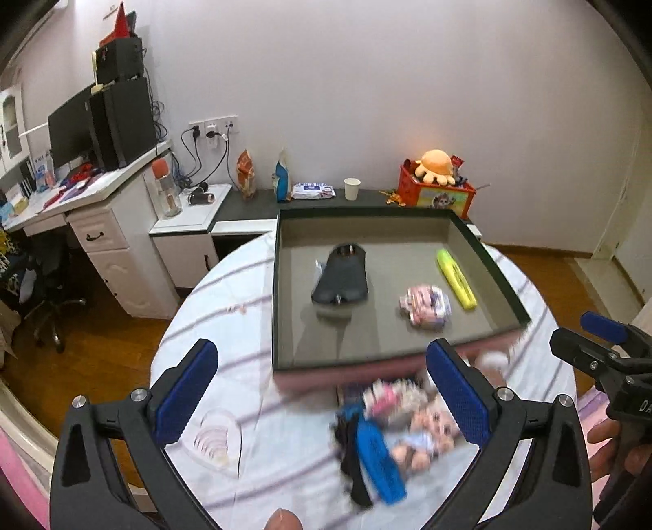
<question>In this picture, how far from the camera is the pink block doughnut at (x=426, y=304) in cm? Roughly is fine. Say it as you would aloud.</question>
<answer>Twenty-six centimetres</answer>
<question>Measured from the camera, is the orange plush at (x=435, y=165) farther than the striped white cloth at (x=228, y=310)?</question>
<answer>Yes</answer>
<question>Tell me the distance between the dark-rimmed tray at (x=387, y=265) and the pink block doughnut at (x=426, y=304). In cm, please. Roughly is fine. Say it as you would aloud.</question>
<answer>Ten centimetres</answer>
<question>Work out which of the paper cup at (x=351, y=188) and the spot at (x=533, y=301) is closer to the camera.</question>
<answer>The spot at (x=533, y=301)</answer>
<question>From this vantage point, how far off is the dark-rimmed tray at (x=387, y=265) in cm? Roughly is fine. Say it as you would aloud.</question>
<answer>Thirty-five centimetres</answer>
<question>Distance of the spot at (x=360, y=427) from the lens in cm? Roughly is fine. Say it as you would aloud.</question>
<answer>Eighteen centimetres</answer>
